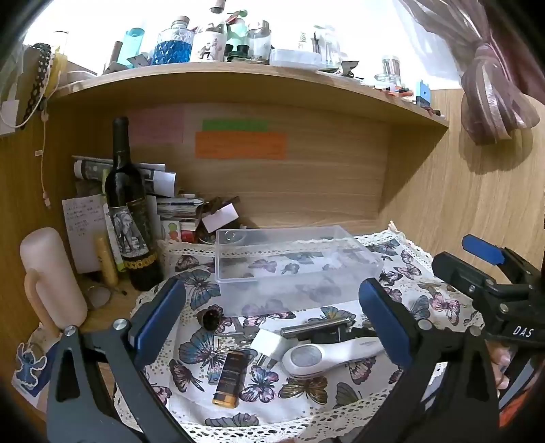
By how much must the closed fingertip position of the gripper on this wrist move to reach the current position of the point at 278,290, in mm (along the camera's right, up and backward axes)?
(9, -61, -143)

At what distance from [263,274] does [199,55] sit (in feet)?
1.269

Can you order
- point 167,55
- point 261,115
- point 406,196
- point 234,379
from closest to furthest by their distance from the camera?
point 234,379
point 167,55
point 261,115
point 406,196

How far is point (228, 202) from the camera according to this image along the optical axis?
429mm

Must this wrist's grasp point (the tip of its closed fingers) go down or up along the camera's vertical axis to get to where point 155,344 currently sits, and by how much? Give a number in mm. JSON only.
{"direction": "down", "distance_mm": 17}

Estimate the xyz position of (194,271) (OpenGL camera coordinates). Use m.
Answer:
(-0.143, -0.095, -0.359)

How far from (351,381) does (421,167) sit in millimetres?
485

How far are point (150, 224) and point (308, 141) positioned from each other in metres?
0.391

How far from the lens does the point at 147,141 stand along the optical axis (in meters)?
0.390

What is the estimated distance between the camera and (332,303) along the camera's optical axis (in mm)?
311

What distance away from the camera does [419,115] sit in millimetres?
293

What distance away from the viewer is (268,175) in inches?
19.27

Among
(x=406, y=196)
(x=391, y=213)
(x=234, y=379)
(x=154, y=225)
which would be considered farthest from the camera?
(x=391, y=213)

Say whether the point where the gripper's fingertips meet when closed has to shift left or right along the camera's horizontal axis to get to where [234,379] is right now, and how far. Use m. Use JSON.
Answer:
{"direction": "left", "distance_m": 0.041}

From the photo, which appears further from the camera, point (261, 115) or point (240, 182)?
point (240, 182)

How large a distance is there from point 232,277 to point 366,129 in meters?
0.498

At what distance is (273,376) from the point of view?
0.192m

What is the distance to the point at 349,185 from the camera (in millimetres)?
547

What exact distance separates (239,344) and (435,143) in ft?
1.831

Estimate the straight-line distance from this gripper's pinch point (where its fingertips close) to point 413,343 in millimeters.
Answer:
93

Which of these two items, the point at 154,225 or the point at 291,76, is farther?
the point at 154,225

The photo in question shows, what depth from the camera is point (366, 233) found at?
2.014 feet

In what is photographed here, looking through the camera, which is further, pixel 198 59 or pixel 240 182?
pixel 240 182

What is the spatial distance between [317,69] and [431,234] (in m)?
0.435

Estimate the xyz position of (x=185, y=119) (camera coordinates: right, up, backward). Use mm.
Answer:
(-193, 223, -396)

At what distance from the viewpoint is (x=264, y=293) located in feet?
0.889

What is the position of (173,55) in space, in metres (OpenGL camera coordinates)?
(-0.141, 0.235, -0.205)
